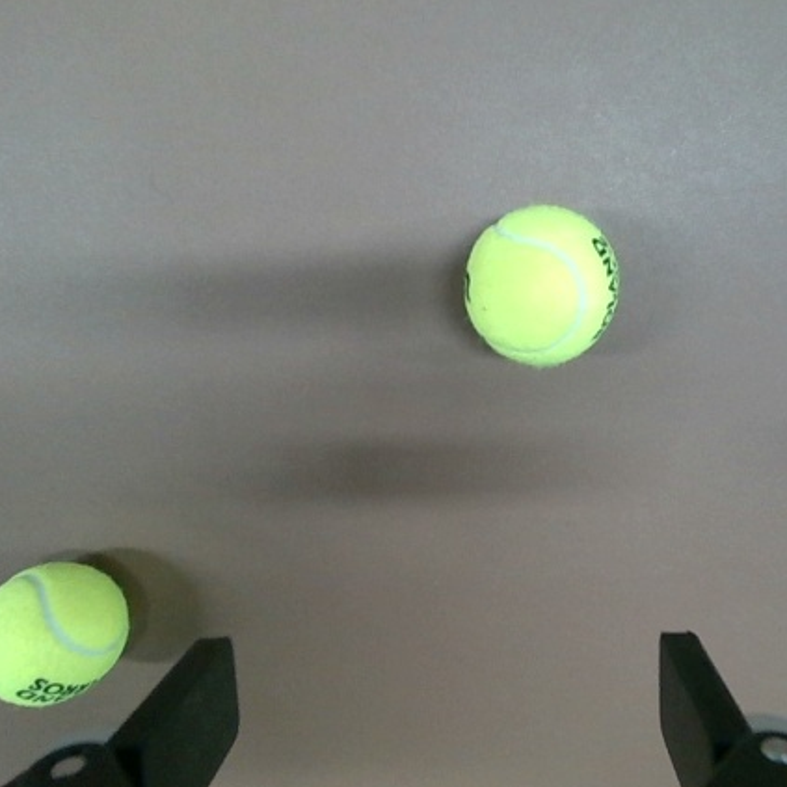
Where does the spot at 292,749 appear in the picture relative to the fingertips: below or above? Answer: below
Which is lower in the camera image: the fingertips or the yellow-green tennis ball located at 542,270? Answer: the fingertips
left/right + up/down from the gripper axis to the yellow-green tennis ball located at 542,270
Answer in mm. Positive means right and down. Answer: 31, -91
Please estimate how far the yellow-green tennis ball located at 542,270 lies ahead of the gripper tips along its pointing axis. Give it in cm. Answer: 13.2
